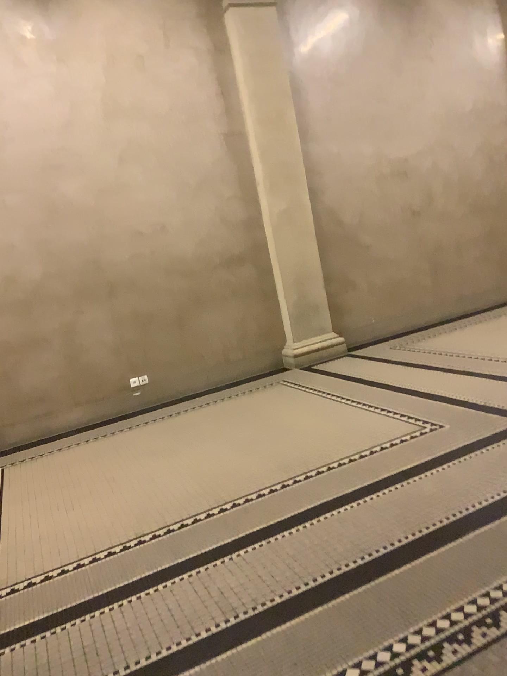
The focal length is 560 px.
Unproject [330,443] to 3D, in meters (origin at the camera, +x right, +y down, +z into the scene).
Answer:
(0.54, 0.78, 3.87)

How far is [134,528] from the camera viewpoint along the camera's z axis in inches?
123

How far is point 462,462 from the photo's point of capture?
315 centimetres

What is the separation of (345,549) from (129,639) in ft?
3.19

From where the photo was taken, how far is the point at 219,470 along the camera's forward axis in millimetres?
3781

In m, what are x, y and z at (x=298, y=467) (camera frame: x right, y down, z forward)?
(0.29, 0.87, 3.56)

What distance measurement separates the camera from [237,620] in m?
2.15

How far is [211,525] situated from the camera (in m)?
2.99

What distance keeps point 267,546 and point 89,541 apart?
3.45 feet

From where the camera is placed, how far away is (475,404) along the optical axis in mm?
4105

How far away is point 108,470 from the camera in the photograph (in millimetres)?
4172

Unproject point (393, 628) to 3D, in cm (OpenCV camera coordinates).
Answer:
(49, 104, 196)

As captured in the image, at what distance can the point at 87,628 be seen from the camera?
229 centimetres

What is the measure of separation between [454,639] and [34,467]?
3685 mm

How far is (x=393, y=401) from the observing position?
15.0 ft

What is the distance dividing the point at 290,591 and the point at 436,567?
0.59 metres
